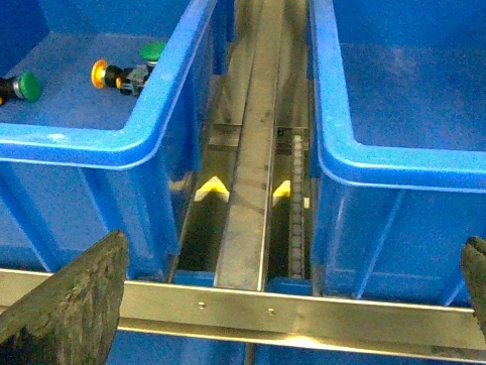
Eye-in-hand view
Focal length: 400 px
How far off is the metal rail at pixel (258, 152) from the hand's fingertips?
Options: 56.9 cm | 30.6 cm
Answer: 30.6 cm
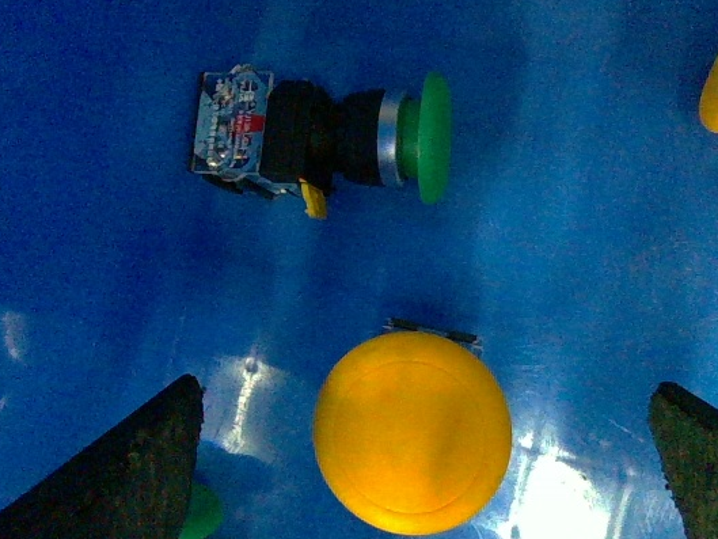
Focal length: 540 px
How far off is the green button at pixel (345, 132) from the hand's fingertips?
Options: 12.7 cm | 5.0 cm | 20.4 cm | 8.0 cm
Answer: 8.0 cm
